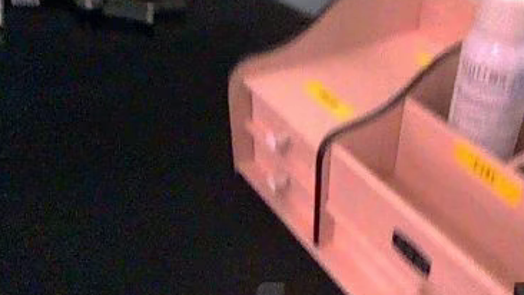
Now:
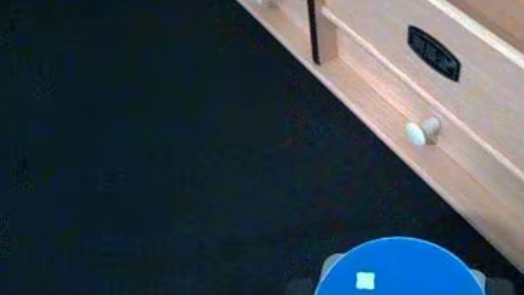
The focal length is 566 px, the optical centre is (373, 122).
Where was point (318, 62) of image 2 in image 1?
[318, 245]
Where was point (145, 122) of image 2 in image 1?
[171, 286]
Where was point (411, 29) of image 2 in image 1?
[395, 232]
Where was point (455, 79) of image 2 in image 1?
[427, 273]
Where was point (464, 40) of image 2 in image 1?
[434, 246]
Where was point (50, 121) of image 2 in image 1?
[91, 279]
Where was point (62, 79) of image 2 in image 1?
[103, 243]
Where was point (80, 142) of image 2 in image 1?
out of view
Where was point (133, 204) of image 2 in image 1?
out of view
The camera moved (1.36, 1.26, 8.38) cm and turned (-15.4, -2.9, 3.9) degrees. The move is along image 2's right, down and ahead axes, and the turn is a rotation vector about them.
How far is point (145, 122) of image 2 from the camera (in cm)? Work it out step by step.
Match in image 1: (171, 286)
Lens distortion: small
With the camera's turn undone = (171, 286) rotated by (15.4, 2.9, -3.9) degrees = (216, 140)
Disparity in x = 216 − 145 = 71 px
Pixels from centre = 216 − 373 = -157 px
Depth = (focal length × move right − pixels from centre × move ahead) / disparity = (566 × 1.36 − (-157) × 8.38) / 71 = (769.76 − (-1315.66)) / 71 = 2085.42 / 71 = 29.4 cm
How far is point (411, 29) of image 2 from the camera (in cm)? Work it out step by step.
Match in image 1: (395, 232)
Lens distortion: small
With the camera's turn undone = (395, 232) rotated by (15.4, 2.9, -3.9) degrees = (426, 76)
Disparity in y = 76 − 29 = 47 px
Pixels from centre = 76 − 122 = -46 px
Depth = (focal length × move down − pixels from centre × move ahead) / disparity = (566 × 1.26 − (-46) × 8.38) / 47 = (713.16 − (-385.48)) / 47 = 1098.64 / 47 = 23.4 cm
